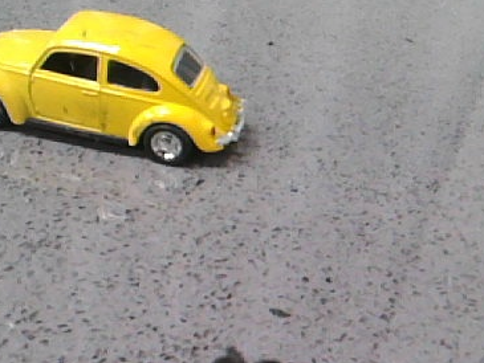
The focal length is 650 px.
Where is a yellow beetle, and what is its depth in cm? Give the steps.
Position in the image: (97, 85)
Edge pixels: (90, 132), (115, 13)
Size in pixels = √((115 - 90)² + (132 - 13)²) = 122 px
Actual size ≈ 4.6 cm
Distance from the camera = focal length · actual size / size in pixels = 650 · 4.6 / 122 = 24.5 cm
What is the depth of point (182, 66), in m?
0.238
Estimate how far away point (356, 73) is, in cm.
34.0
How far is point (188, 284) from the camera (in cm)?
19.5
